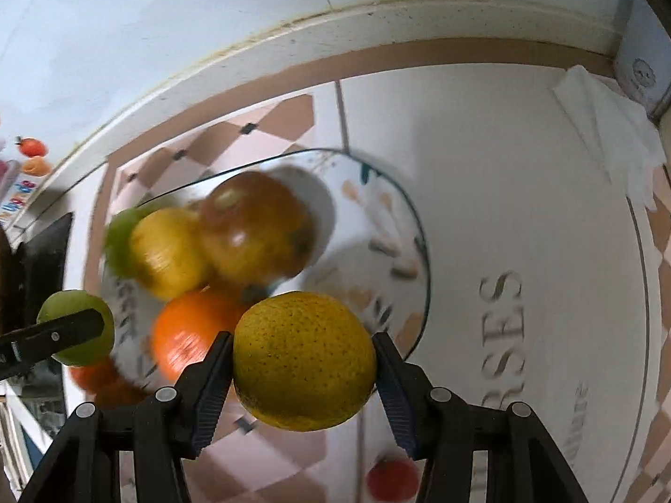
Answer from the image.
If the fingers spread to 10 centimetres, is the brown fruit at (255, 229) too wide for them?
no
In this photo, which way must the brown fruit at (255, 229) travel vertically to reach the orange at (185, 331): up or down?
down
To get the orange at (185, 331) to the horizontal middle of the wrist-camera image, which way does it need to be moved sideways?
right
